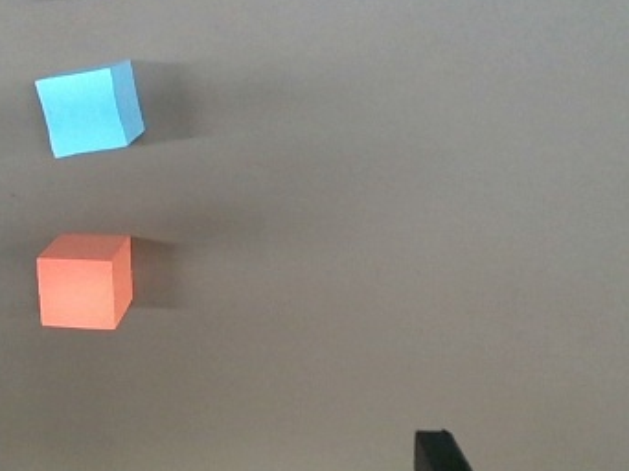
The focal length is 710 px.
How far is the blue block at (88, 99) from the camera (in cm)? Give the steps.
Actual size ≈ 5.6 cm
Opposite edges: (83, 71), (99, 149)
Size in the image = sqrt((99 - 83)^2 + (149 - 71)^2) = 80 px
Distance = focal length * actual size / size in the image = 710 * 5.6 / 80 = 49.7 cm
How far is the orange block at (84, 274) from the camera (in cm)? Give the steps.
Actual size ≈ 8.0 cm
Opposite edges: (84, 234), (84, 328)
Size in the image = 328 - 234 = 94 px
Distance = focal length * actual size / size in the image = 710 * 8.0 / 94 = 60.4 cm
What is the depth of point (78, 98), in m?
0.510
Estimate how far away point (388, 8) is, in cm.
55.0
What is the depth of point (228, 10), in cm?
56.2
